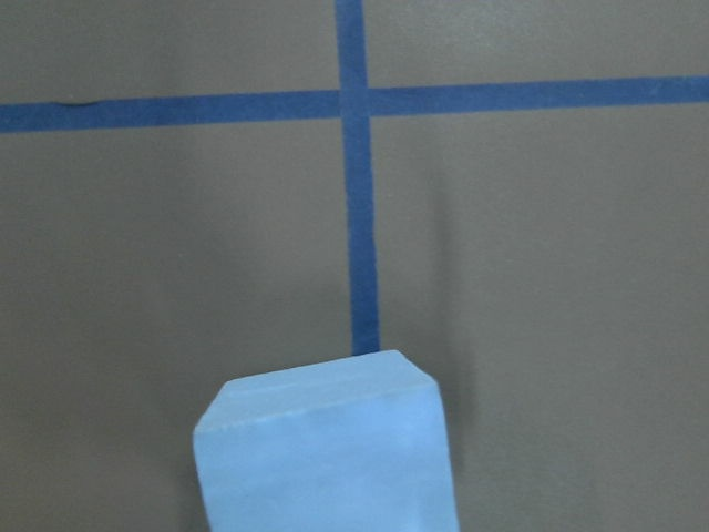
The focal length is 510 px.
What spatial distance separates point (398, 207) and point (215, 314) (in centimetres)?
7.4

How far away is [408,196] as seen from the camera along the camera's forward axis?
182 mm

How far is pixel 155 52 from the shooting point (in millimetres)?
176

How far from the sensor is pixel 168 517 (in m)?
0.18

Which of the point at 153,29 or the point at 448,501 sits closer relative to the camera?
the point at 448,501

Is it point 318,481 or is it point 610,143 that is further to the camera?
point 610,143

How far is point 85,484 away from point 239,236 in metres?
0.10

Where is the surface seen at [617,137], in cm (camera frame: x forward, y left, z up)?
(18.6, -9.5, 4.7)

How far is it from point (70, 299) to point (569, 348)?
0.578 feet

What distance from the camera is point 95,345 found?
17.6cm

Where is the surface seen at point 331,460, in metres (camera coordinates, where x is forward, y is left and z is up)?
(0.122, 0.005, -0.046)

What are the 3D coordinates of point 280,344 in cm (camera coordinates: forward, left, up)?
(17.9, 2.6, -2.6)

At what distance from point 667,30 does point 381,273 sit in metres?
0.14

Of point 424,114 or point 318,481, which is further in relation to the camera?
point 424,114

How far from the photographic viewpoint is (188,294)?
6.99 inches

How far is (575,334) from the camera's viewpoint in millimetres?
186

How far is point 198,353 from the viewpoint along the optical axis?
178 mm

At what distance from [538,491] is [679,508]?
0.178ft

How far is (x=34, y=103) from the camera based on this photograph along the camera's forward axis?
174mm

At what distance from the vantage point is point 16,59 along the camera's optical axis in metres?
0.17

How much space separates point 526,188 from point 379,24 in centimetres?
7.8
